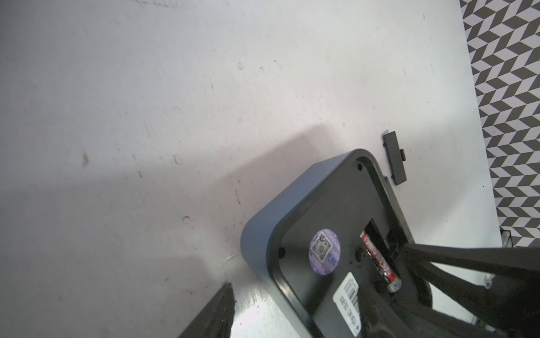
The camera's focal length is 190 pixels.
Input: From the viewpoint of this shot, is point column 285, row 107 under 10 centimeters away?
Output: No
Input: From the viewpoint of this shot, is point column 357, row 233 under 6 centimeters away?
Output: No
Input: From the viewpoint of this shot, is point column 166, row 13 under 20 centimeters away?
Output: Yes
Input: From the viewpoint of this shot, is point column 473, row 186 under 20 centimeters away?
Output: No
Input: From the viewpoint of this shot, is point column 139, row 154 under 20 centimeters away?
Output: Yes
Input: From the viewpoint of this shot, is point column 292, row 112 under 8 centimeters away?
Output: No
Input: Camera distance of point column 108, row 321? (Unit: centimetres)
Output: 8.4 centimeters
